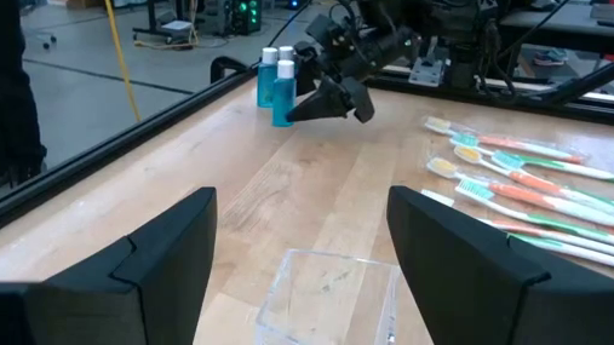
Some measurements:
Q: What's the approach-axis offset to the round white cap @ x=286, y=70 from the fingertips?
A. 1013 mm
B. 423 mm
C. 655 mm
A: B.
